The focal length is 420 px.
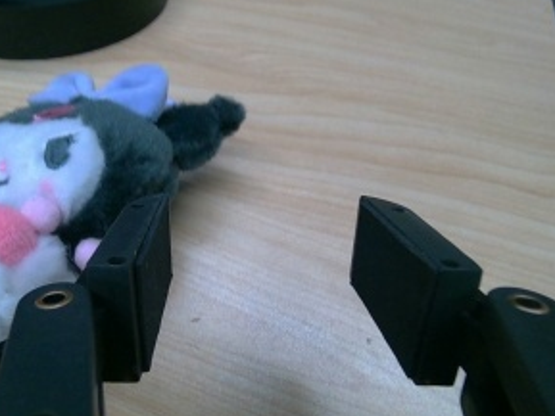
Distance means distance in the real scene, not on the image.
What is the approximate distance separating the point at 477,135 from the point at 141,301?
0.638 ft

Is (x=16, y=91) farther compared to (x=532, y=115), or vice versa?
(x=532, y=115)

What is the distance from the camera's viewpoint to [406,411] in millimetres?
129

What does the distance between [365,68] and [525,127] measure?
0.280 ft

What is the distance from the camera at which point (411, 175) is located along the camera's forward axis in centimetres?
19.3

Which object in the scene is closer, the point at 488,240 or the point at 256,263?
the point at 256,263

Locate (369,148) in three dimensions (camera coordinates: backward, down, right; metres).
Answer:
(-0.200, -0.028, 0.042)

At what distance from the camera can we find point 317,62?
9.52 inches

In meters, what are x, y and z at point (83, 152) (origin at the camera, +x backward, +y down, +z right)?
(-0.112, -0.016, -0.055)

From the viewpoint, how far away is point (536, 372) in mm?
59

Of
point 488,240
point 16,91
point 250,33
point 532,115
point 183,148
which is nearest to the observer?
point 183,148

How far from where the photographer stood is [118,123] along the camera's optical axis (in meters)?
0.120

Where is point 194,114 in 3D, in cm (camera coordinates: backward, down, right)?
(-14.7, -3.4, -3.0)

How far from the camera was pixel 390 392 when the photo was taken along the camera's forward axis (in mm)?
132

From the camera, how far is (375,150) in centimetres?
20.0

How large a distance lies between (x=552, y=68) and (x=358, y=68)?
0.116 m

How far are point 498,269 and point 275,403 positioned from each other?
9.9 cm

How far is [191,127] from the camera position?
144mm

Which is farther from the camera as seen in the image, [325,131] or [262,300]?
[325,131]

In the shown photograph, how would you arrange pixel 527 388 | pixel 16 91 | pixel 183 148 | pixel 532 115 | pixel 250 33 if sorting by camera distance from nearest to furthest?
pixel 527 388, pixel 183 148, pixel 16 91, pixel 532 115, pixel 250 33

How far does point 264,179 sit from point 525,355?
12.9 centimetres

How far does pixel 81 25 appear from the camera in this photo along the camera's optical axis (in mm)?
212
